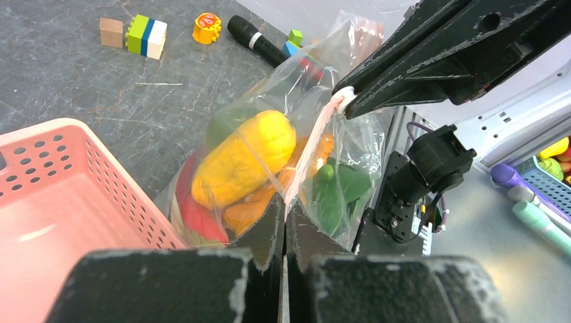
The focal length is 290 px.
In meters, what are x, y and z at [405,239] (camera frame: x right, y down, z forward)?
(0.188, 0.126, 0.472)

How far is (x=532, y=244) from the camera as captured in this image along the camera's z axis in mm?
629

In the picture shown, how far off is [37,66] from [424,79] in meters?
0.481

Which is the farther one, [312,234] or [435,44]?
[435,44]

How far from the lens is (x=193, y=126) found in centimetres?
44.1

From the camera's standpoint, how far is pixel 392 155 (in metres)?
0.589

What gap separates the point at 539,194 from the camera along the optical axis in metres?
0.694

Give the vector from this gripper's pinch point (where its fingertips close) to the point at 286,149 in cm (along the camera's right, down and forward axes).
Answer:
(-0.1, -2.7, 4.3)

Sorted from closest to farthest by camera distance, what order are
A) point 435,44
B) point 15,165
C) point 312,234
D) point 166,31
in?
point 312,234, point 435,44, point 15,165, point 166,31

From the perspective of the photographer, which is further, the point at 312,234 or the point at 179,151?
the point at 179,151

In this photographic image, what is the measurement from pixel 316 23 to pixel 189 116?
17.20 inches

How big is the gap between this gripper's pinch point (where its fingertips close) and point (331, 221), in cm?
6.5

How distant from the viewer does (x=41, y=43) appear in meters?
0.414

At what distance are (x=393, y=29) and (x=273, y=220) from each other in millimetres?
679

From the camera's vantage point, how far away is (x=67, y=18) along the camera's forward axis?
0.461 m

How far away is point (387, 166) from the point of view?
56.4cm

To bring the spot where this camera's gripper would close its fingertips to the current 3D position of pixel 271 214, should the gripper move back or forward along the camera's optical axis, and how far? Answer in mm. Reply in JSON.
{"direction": "back", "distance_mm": 39}

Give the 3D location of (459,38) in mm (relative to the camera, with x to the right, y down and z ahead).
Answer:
(84, -62, 143)

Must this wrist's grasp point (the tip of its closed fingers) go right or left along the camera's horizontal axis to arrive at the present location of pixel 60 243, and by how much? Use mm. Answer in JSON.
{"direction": "left", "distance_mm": 226}

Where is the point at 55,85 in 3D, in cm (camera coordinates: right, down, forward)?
(-31.4, -10.2, 38.5)

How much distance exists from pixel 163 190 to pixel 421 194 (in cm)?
40.5

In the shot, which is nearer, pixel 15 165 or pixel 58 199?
pixel 15 165

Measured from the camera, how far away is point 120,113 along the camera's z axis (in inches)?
15.79

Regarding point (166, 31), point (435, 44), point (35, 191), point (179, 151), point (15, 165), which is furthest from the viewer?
point (166, 31)

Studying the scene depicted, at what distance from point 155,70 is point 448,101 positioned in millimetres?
649

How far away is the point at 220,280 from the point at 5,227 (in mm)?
364

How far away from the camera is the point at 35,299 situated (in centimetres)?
25.6
